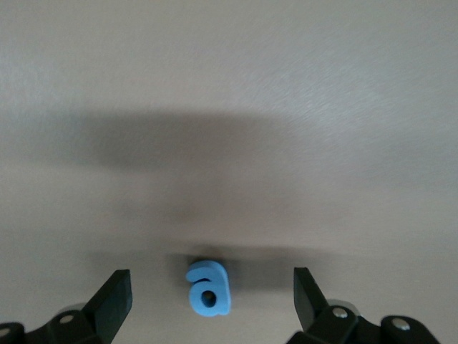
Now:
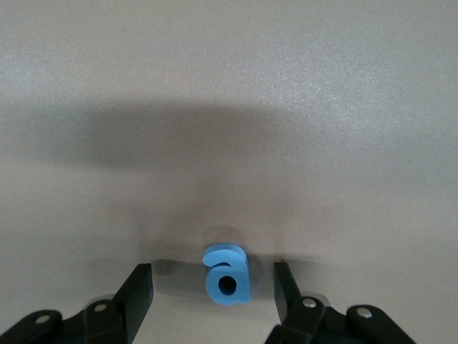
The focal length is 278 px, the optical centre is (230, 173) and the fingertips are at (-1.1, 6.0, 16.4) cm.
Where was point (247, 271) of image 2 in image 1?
[227, 284]
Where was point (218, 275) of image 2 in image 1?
[200, 290]
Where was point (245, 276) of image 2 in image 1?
[225, 290]
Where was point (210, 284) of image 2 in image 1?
[193, 297]
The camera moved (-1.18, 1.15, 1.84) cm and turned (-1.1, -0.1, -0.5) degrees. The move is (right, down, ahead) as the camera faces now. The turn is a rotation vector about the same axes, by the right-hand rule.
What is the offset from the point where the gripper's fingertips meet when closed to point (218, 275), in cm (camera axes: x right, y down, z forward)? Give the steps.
Match in image 1: (200, 290)
Lens distortion: small
With the camera's turn undone = (200, 290) rotated by (1.1, 0.1, 0.5) degrees = (200, 283)
Disparity in x = 200 - 218 = -18 px
Pixels from centre = 200 - 230 = -30 px
Depth = (focal length × move right - pixels from centre × move ahead) / disparity = (278 × (-1.18) - (-30) × 1.84) / (-18) = (-328.04 - (-55.2)) / (-18) = -272.84 / (-18) = 15.2 cm
Right of the camera = (x - centre x) × depth / focal length = (218 - 230) × 15.2 / 278 = -0.7 cm
Down from the camera = (y - centre y) × depth / focal length = (275 - 173) × 15.2 / 278 = 5.6 cm
From the fingertips = (right, down, depth) - fingertips = (-0.7, 5.6, 15.2) - (-1.1, 6.0, 16.4) = (0.4, -0.4, -1.2) cm
Between the fingers? yes
